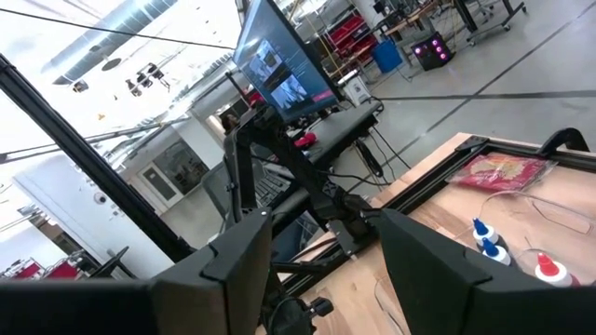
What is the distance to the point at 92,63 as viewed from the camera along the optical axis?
338.8 centimetres

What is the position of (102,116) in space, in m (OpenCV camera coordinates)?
(-2.724, -0.722, 4.179)

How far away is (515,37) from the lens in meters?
3.673

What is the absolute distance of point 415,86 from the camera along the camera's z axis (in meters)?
4.668

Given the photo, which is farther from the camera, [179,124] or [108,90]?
[179,124]

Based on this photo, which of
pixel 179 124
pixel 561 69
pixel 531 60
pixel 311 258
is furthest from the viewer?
pixel 179 124

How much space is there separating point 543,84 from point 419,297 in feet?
10.693

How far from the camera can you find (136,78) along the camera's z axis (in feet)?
14.253

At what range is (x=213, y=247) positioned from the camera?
7.3cm

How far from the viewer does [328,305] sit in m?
0.536

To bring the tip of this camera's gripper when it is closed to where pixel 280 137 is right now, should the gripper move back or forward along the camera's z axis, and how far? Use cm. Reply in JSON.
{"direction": "forward", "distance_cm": 52.9}

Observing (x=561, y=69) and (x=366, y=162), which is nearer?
(x=366, y=162)

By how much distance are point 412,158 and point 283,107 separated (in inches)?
75.05

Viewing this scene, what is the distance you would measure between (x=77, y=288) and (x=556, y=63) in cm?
360.5

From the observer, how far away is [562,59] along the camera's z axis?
8.697ft

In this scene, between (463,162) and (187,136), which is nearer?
(463,162)

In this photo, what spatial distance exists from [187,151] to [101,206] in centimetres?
150.3

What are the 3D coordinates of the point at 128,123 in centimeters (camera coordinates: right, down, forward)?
(-249.6, -66.8, 442.5)

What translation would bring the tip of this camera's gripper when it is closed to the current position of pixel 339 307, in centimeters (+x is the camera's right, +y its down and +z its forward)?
(7.3, 26.9, 51.6)

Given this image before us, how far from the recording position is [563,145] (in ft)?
1.888

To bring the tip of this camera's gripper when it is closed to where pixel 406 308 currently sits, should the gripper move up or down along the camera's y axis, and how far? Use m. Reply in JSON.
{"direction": "down", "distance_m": 0.021}

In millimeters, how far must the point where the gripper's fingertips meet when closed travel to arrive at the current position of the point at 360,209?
647

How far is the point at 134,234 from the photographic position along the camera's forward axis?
12.793 ft

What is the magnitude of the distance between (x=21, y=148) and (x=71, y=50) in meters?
1.205

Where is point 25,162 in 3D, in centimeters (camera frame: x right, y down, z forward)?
(-311.5, -7.2, 342.3)

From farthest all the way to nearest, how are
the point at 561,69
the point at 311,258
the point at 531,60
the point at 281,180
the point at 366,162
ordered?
the point at 531,60 > the point at 561,69 > the point at 366,162 > the point at 281,180 > the point at 311,258

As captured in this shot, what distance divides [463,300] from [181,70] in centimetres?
510.7
